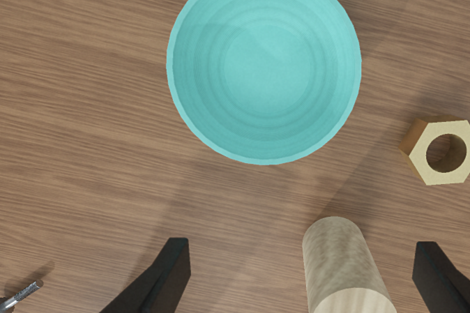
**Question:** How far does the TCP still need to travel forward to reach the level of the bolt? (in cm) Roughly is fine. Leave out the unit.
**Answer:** 9

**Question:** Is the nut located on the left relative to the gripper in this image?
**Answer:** no

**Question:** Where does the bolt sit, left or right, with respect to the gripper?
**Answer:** left

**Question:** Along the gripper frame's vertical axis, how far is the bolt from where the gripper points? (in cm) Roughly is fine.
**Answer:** 10 down

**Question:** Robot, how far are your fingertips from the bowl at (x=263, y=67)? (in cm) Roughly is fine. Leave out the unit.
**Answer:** 12

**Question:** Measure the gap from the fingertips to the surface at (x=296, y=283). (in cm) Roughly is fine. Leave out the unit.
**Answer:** 14

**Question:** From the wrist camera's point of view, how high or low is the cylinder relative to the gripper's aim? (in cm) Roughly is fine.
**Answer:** 4 down

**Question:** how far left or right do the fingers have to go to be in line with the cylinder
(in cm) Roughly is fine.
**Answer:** 2 to the right

